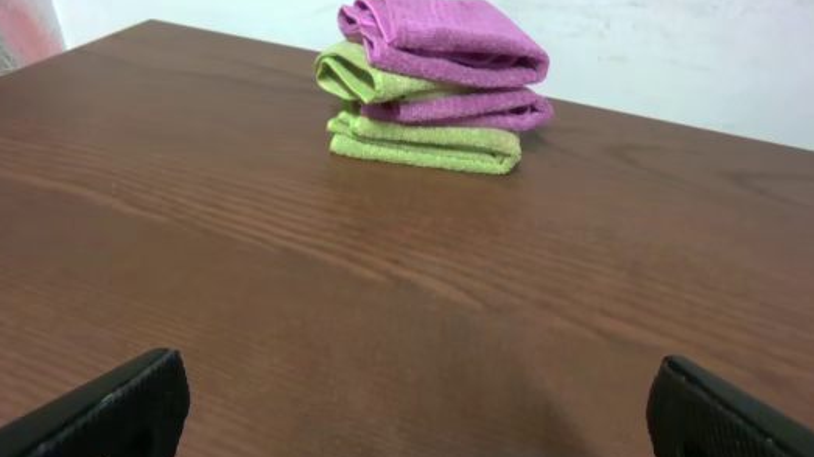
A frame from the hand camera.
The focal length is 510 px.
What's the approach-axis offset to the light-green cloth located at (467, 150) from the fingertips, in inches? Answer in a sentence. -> Along where the gripper points, the separation between its tips and the light-green cloth located at (467, 150) is 13.1 inches.
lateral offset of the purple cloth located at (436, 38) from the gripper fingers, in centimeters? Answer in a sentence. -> Laterally, the purple cloth located at (436, 38) lies away from the gripper tips by 1.5 centimeters to the right.
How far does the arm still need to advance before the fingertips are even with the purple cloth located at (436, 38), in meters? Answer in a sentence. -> Only counting the approach direction, the purple cloth located at (436, 38) is forward of the fingertip plane by 0.310 meters.
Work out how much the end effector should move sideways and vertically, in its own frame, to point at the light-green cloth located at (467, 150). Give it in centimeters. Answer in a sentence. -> To line the gripper up with the light-green cloth located at (467, 150) in its own frame, it should move 4.4 centimeters to the right and 7.8 centimeters down.
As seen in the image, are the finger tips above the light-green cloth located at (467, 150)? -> No.
